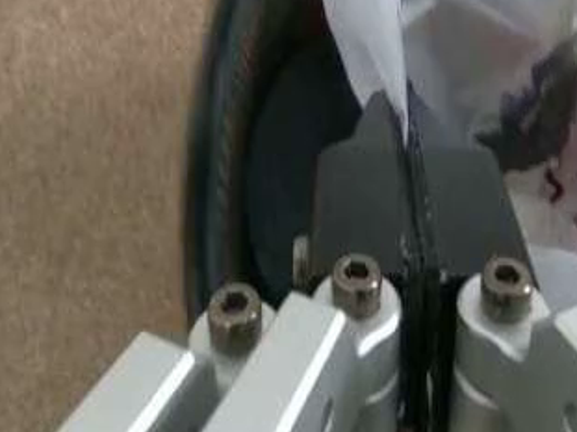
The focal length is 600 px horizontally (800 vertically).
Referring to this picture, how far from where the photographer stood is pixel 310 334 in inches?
3.14

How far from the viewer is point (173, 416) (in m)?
0.08

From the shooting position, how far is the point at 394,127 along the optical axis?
0.12 m

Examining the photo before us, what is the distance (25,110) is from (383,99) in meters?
0.38

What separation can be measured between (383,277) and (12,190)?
0.40m

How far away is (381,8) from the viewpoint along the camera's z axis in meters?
0.13

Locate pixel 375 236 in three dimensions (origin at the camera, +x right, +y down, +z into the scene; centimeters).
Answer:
(1.5, 0.3, 10.2)

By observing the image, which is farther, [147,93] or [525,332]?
[147,93]

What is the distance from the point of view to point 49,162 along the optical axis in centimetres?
44.6

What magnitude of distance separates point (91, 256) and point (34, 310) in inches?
1.74

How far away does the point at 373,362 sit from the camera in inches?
3.56

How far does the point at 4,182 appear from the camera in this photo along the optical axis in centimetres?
44.1

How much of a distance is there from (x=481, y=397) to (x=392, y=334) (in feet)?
0.05

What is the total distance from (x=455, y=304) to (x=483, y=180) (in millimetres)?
24

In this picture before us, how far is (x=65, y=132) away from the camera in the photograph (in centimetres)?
45.0

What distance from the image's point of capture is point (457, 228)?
10.2 cm

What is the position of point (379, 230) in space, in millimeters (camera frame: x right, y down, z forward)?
(16, 2, 102)

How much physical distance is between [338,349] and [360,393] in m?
0.01

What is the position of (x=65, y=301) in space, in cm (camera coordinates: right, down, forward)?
(-15.1, 4.3, 43.6)
